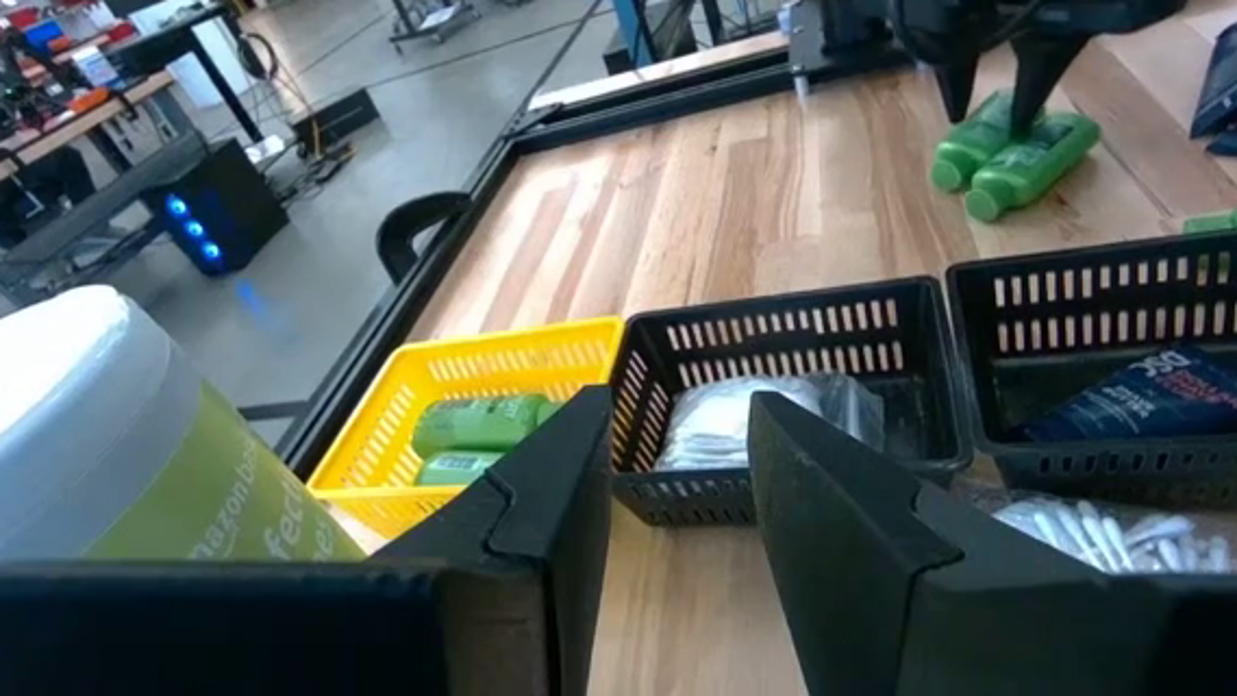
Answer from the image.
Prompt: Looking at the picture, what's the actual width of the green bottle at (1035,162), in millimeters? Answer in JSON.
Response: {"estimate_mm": 35}

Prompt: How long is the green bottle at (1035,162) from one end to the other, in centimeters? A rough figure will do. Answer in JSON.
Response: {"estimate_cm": 9}

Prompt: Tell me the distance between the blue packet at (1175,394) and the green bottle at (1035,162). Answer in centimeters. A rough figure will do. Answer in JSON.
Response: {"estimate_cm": 19}

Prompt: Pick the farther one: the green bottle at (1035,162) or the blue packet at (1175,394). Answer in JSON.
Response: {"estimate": "green bottle"}

